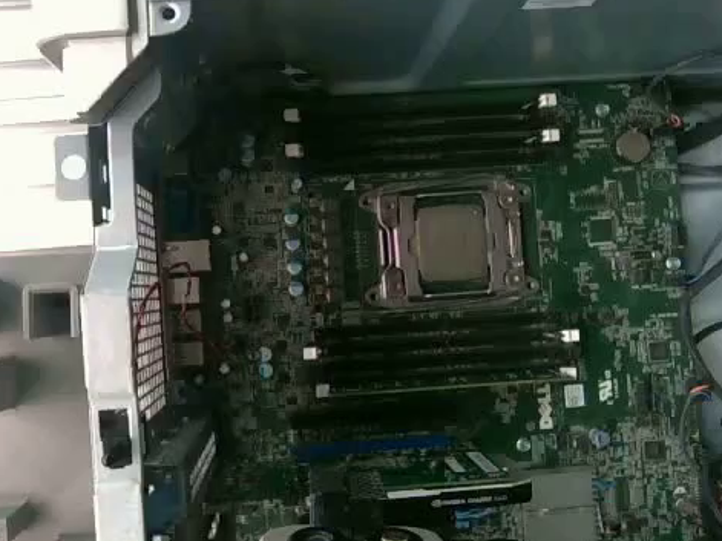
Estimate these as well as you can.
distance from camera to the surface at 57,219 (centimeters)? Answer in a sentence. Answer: I'd say 35.7 centimetres.
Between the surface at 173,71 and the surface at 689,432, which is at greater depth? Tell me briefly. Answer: Probably the surface at 689,432.
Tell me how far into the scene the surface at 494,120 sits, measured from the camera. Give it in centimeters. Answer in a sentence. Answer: I'd say 36.9 centimetres.
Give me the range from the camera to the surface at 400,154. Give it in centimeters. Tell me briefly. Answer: Estimated at 36.3 centimetres.
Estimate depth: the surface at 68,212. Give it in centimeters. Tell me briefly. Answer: Estimated at 35.8 centimetres.
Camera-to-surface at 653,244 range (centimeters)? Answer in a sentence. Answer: It's about 38.0 centimetres away.
